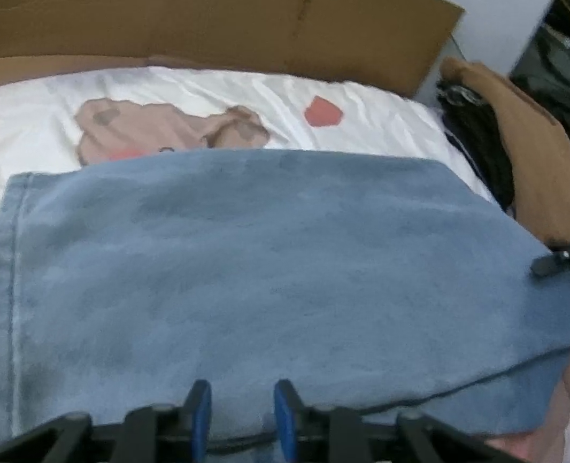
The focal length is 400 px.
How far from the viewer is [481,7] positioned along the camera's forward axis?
48.0 cm

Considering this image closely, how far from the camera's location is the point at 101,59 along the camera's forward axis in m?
0.493

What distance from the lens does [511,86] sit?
556 millimetres

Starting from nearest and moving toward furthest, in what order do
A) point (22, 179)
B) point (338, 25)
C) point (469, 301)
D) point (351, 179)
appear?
point (22, 179)
point (469, 301)
point (351, 179)
point (338, 25)

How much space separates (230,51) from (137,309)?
0.449 metres

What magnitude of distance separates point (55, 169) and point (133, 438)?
0.301 meters

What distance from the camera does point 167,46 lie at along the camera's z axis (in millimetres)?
503

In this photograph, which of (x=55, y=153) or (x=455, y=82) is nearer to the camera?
(x=55, y=153)

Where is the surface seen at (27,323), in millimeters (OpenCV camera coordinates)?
(-129, 42, 161)

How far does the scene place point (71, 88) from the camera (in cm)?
38.3

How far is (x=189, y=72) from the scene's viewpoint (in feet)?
1.553

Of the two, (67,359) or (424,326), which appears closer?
(67,359)

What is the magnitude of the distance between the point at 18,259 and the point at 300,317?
0.165m

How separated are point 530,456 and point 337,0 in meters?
0.577

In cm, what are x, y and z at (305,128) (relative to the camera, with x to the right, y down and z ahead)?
(2.6, -12.4, 46.1)

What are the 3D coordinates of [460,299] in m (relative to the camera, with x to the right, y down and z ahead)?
(0.133, 0.047, 0.271)

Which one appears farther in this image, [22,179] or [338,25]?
[338,25]

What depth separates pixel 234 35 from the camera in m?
0.504

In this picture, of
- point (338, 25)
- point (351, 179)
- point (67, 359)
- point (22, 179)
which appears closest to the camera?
point (67, 359)

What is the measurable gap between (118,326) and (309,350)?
0.100m

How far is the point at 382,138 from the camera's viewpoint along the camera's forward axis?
19.82 inches

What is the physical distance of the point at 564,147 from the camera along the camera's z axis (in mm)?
519

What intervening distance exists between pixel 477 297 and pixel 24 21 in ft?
2.145
